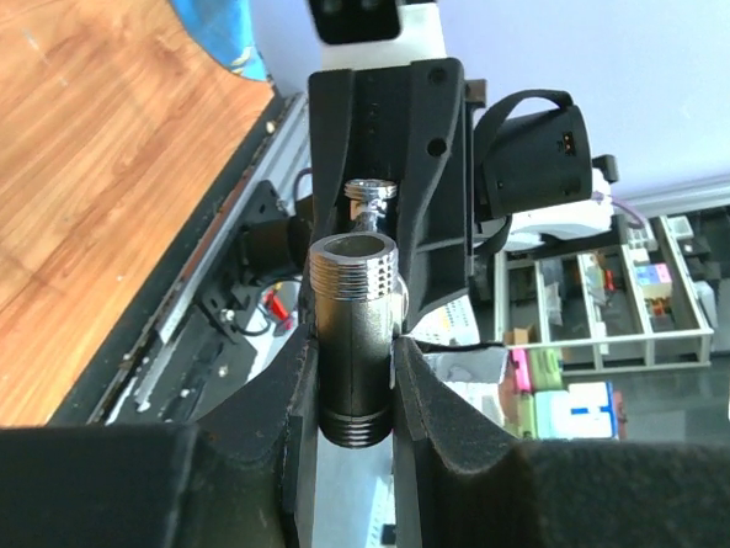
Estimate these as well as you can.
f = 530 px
Along the camera's viewing axis, the point at (431,405) is 0.092 m out.
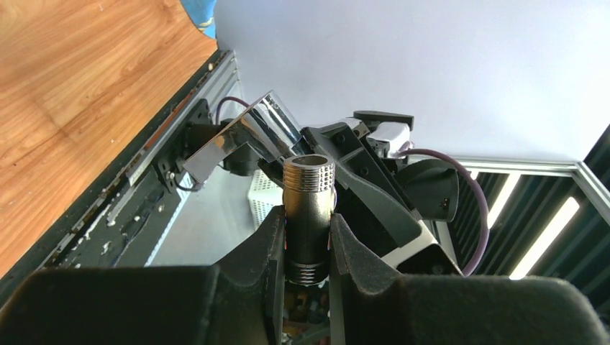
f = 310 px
Along the camera's viewing axis, the point at (36,22) is 0.270 m out.
